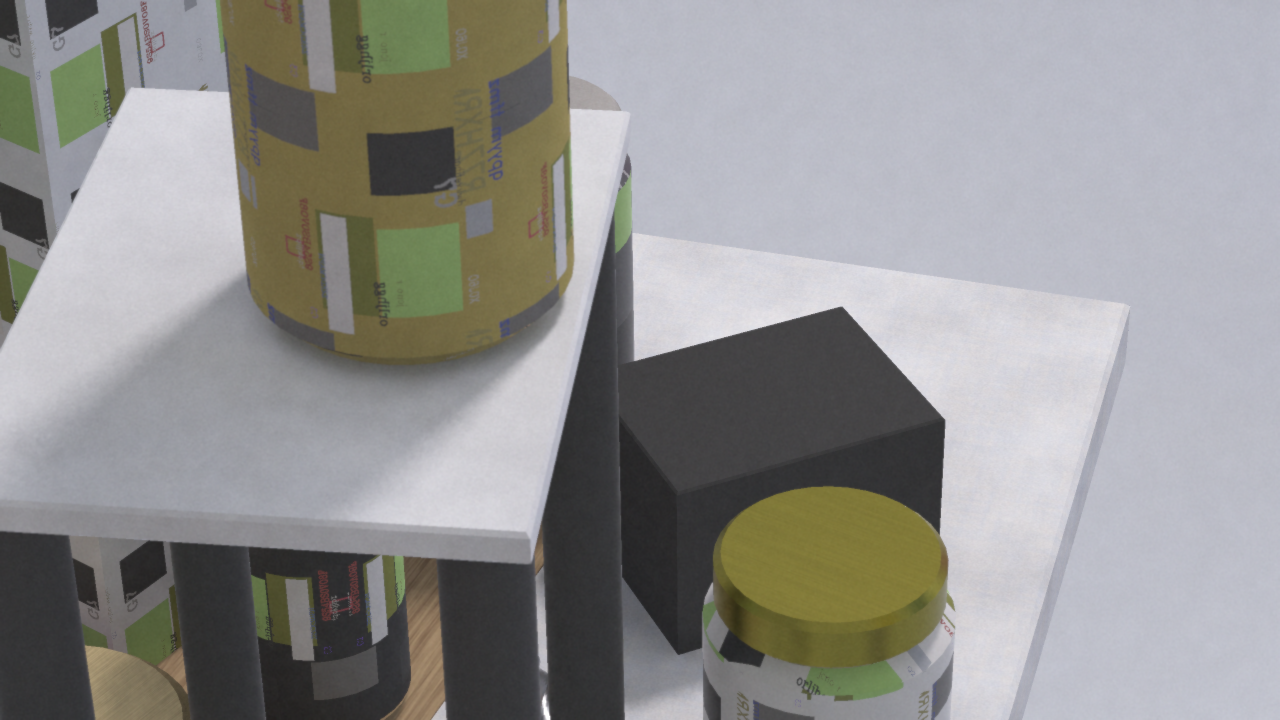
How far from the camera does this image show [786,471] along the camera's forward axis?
0.988 m

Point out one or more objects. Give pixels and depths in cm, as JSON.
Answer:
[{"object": "box", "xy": [758, 446], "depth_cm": 99.4}]

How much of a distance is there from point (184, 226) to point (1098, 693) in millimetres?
1716

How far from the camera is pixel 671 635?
101.1 centimetres

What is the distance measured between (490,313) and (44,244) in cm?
27.5

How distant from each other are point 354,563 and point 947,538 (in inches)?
8.59

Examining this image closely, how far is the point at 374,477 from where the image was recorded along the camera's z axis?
64.7cm

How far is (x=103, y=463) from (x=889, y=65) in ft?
8.272

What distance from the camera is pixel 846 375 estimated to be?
3.361 ft

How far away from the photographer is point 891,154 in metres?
2.993

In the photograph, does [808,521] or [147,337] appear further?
[808,521]

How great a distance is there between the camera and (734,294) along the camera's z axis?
1180 mm

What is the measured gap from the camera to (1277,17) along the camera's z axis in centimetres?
319.9

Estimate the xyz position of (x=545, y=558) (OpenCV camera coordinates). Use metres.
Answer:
(-0.024, 0.050, 0.819)

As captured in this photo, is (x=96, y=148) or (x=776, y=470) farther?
(x=776, y=470)

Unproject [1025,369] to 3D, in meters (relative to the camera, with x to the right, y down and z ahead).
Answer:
(0.136, 0.003, 1.138)

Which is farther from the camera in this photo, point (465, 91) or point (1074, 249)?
point (1074, 249)

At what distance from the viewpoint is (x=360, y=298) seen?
0.663 m
